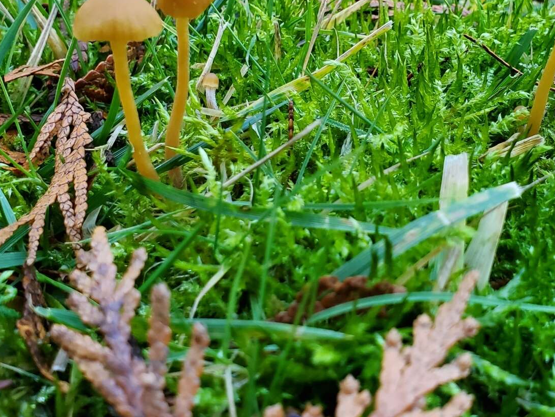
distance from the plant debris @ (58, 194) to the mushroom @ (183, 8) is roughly 3.3 centimeters
